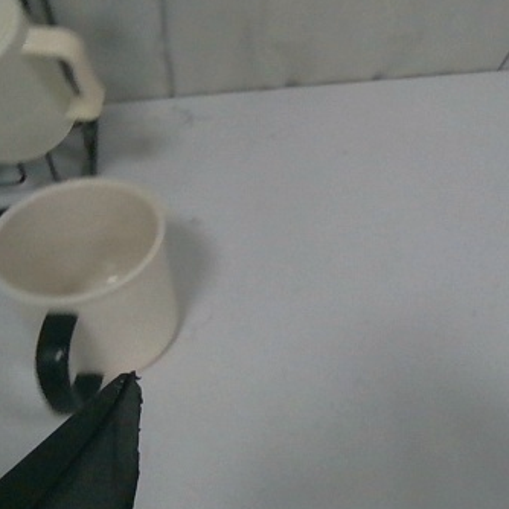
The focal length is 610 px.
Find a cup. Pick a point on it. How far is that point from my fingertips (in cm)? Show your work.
Where the fingertips would meet: pixel (362, 376), depth ≈ 10.0 cm
Cup: pixel (75, 252), depth ≈ 39.2 cm
Ahead = object depth - fingertip depth = 39.2 - 10.0 = 29.2 cm
Right of the fingertips ≈ -16.3 cm
Down from the fingertips ≈ -1.5 cm
Total distance = sqrt(ahead^2 + right^2 + down^2) = sqrt(29.2^2 + (-16.3)^2 + (-1.5)^2) = 33.5 cm
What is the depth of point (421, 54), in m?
0.59
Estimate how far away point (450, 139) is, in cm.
54.6
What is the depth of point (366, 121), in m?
0.56
